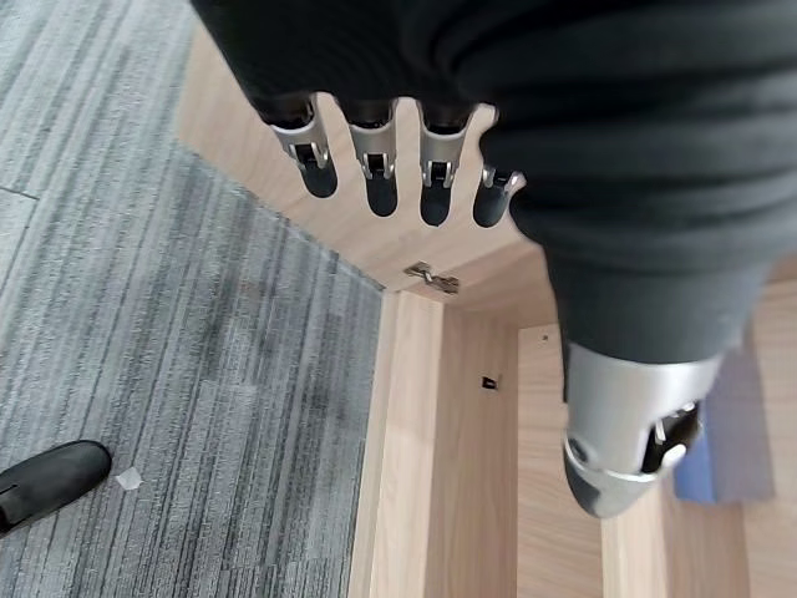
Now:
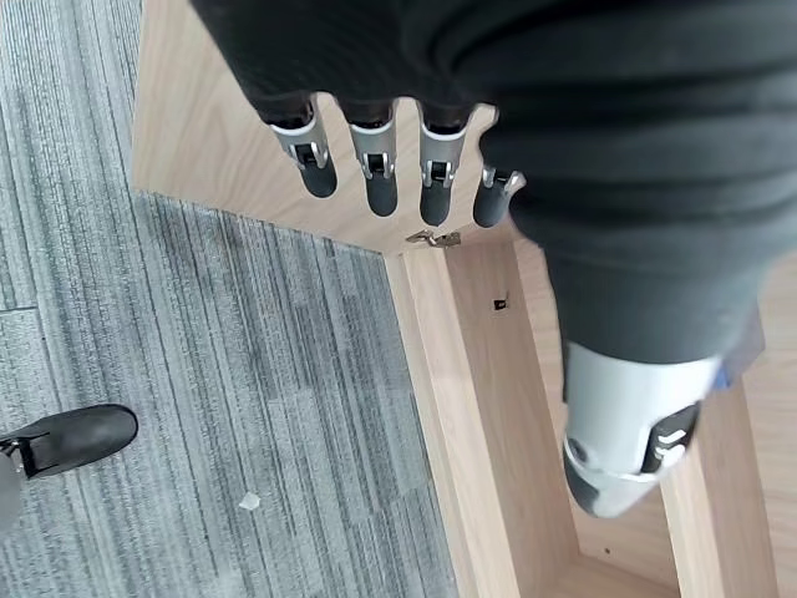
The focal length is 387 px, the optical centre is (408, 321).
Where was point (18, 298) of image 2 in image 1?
[27, 185]
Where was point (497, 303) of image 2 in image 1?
[486, 380]
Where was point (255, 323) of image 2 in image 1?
[229, 299]
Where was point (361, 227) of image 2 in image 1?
[363, 242]
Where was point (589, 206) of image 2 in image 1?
on the gripper
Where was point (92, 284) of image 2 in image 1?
[98, 203]
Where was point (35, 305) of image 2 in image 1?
[38, 197]
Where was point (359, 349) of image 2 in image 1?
[323, 369]
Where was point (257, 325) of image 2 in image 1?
[229, 302]
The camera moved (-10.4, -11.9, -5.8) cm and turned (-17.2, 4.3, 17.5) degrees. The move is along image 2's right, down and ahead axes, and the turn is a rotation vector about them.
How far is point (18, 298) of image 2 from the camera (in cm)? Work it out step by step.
Match in image 1: (27, 185)
Lens distortion: small
Corrected for the turn = (27, 185) rotated by (17.2, -4.3, -17.5) degrees = (-137, 181)
Parallax in x = -137 − 18 = -155 px
Pixels from centre = -137 − 408 = -545 px
Depth = (focal length × move right − pixels from centre × move ahead) ÷ parallax = (387 × (-10.4) − (-545) × (-5.8)) ÷ (-155) = (-4024.8 − 3161) ÷ (-155) = -7185.8 ÷ (-155) = 46.4 cm
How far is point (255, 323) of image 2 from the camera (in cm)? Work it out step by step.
Match in image 1: (229, 299)
Lens distortion: small
Corrected for the turn = (229, 299) rotated by (17.2, -4.3, -17.5) degrees = (167, 242)
Parallax in x = 167 − 255 = -88 px
Pixels from centre = 167 − 408 = -241 px
Depth = (focal length × move right − pixels from centre × move ahead) ÷ parallax = (387 × (-10.4) − (-241) × (-5.8)) ÷ (-88) = (-4024.8 − 1397.8) ÷ (-88) = -5422.6 ÷ (-88) = 61.6 cm
